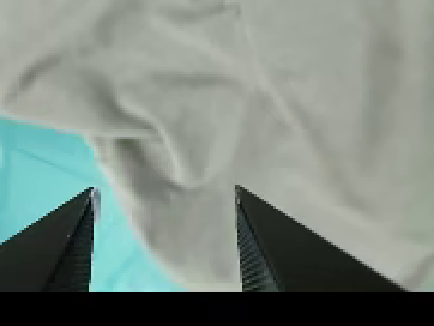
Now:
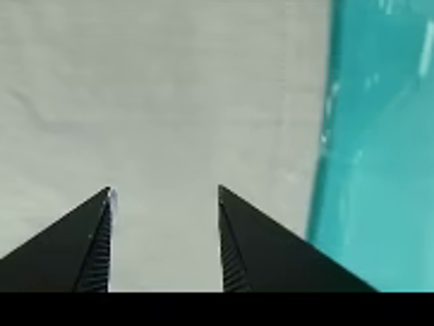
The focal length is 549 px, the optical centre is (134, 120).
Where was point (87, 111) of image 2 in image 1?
[338, 108]
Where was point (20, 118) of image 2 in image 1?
[260, 97]
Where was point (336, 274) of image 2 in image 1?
on the gripper
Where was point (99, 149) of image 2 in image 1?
[336, 149]
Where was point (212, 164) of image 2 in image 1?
out of view
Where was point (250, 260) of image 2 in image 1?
on the gripper
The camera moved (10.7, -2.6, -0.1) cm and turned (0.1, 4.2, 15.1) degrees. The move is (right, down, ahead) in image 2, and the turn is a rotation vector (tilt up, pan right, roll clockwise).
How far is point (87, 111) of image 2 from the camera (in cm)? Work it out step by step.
In image 1: (338, 108)
Lens distortion: small
With the camera's turn undone = (338, 108) rotated by (-0.1, -4.2, -15.1) degrees = (284, 63)
Disparity in x = 284 - 87 = 197 px
Pixels from centre = 284 - 134 = 150 px
Depth = (focal length × move right - pixels from centre × move ahead) / disparity = (549 × 10.7 - 150 × (-0.1)) / 197 = (5874.3 - (-15)) / 197 = 5889.3 / 197 = 29.9 cm
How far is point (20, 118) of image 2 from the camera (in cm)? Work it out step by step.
In image 1: (260, 97)
Lens distortion: small
With the camera's turn undone = (260, 97) rotated by (-0.1, -4.2, -15.1) degrees = (209, 72)
Disparity in x = 209 - 20 = 189 px
Pixels from centre = 209 - 134 = 75 px
Depth = (focal length × move right - pixels from centre × move ahead) / disparity = (549 × 10.7 - 75 × (-0.1)) / 189 = (5874.3 - (-7.5)) / 189 = 5881.8 / 189 = 31.1 cm
